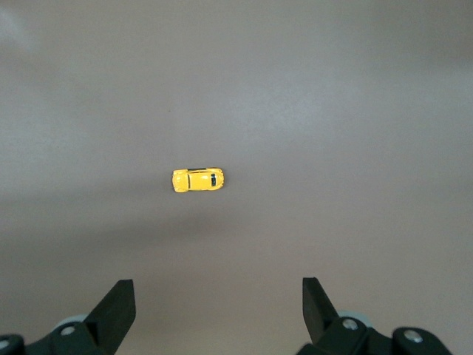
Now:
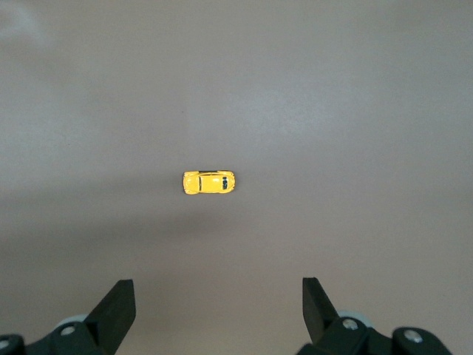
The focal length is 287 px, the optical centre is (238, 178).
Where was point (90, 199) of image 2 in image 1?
[81, 200]
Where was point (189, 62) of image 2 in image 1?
[174, 61]
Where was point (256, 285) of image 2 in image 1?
[249, 280]
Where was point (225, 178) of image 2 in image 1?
[213, 175]
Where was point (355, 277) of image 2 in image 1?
[346, 269]
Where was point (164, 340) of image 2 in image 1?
[160, 338]
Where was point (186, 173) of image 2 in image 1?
[175, 171]
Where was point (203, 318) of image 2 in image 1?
[198, 315]
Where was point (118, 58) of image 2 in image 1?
[103, 60]
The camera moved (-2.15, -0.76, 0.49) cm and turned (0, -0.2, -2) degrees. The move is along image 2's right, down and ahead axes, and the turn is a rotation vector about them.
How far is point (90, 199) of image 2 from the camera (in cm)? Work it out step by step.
Match in image 1: (81, 200)
Lens distortion: small
With the camera's turn undone = (81, 200) rotated by (0, 0.2, 2) degrees = (82, 194)
Disparity in x = 82 - 90 = -8 px, too small to triangulate
Depth by eye ≈ 60.3 cm
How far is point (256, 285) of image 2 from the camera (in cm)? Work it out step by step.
Match in image 1: (249, 280)
Lens distortion: small
With the camera's turn undone = (249, 280) rotated by (0, 0.2, 2) degrees = (246, 280)
Disparity in x = 246 - 256 = -10 px
Pixels from centre = 246 - 238 = 8 px
Depth = (focal length × move right - pixels from centre × move ahead) / disparity = (287 × (-2.15) - 8 × 0.49) / (-10) = (-617.05 - 3.92) / (-10) = -620.97 / (-10) = 62.1 cm
